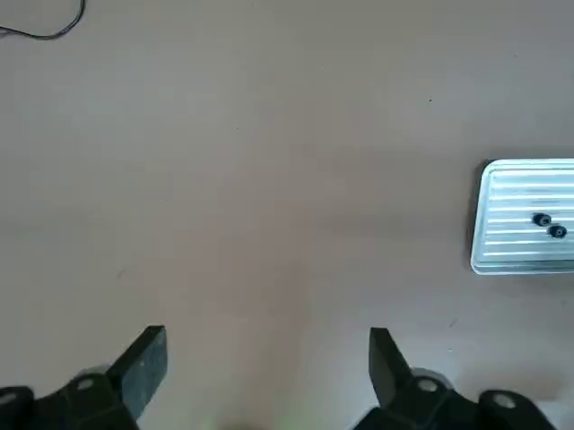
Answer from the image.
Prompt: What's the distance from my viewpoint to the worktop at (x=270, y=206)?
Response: Roughly 570 mm.

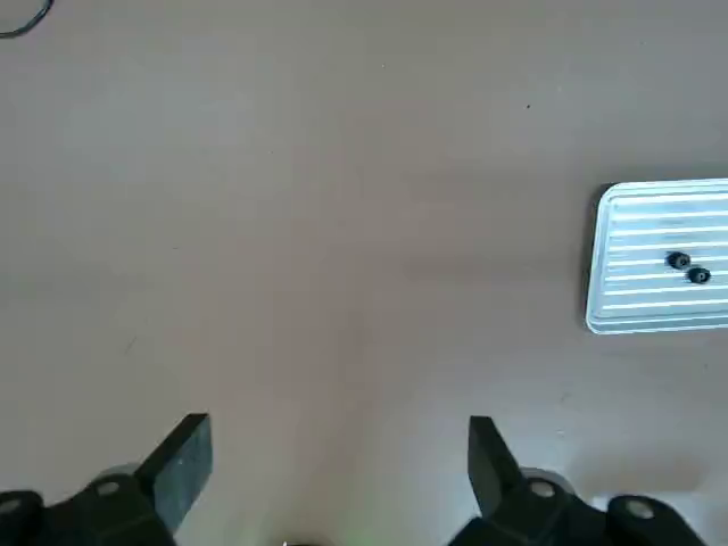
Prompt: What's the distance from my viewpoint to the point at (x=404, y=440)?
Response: Roughly 632 mm.

